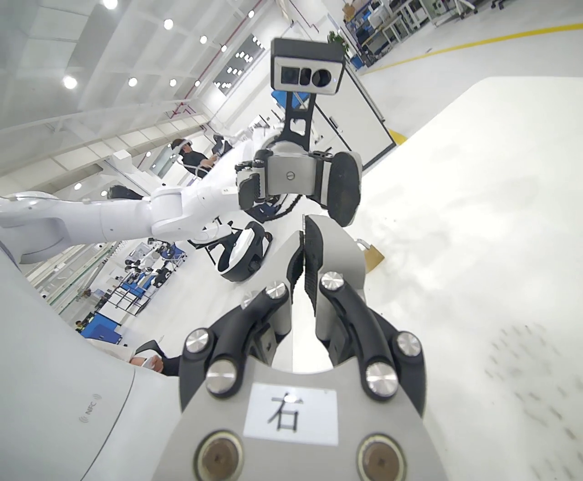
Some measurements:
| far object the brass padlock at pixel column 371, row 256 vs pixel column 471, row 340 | The brass padlock at pixel column 371, row 256 |
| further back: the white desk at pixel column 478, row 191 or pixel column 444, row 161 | Pixel column 444, row 161 |
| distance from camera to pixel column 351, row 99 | 175.7 cm |
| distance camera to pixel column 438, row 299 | 24.0 cm |
